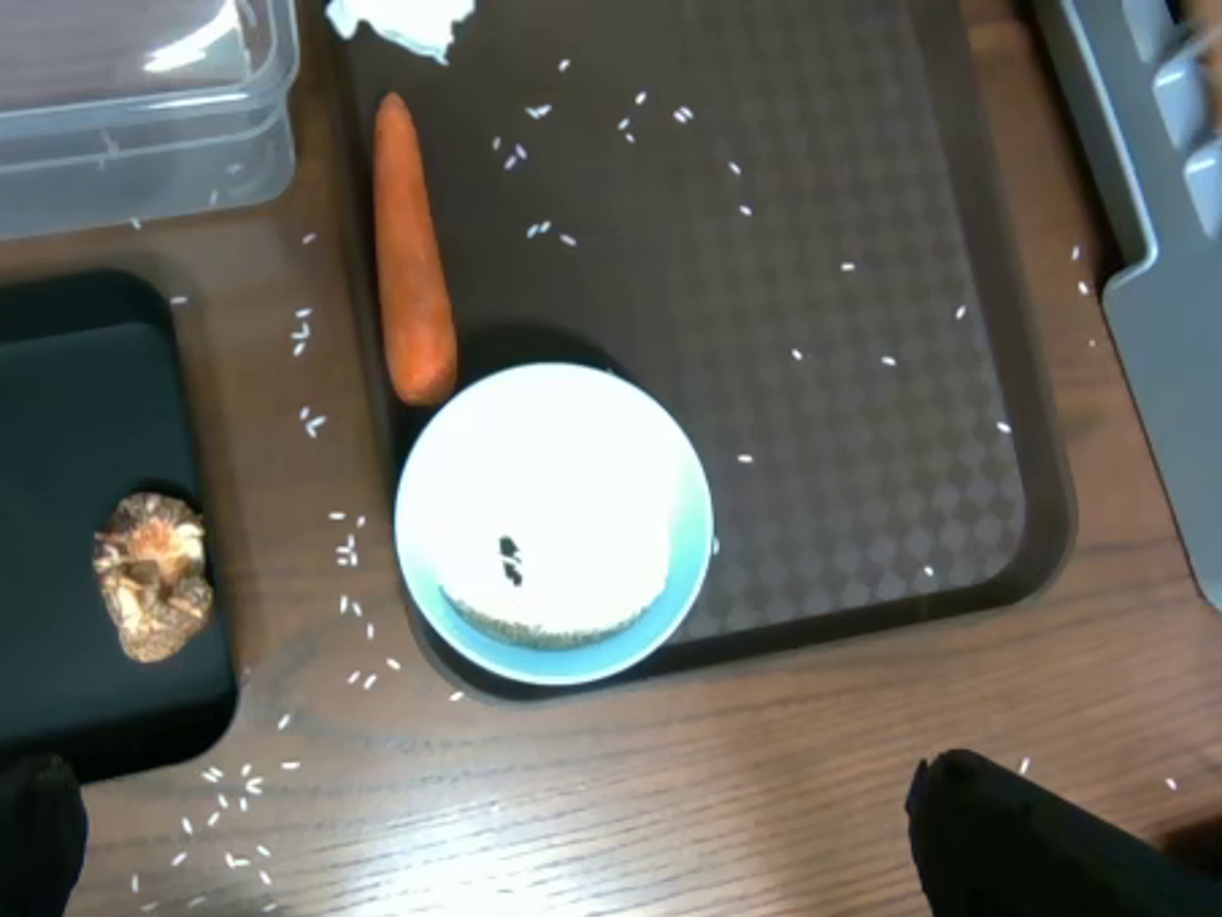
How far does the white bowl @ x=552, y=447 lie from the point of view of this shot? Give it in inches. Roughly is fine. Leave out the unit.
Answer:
14
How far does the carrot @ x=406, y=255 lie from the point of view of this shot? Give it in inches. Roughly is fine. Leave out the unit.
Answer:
14
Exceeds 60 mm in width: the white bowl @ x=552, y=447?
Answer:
Yes.
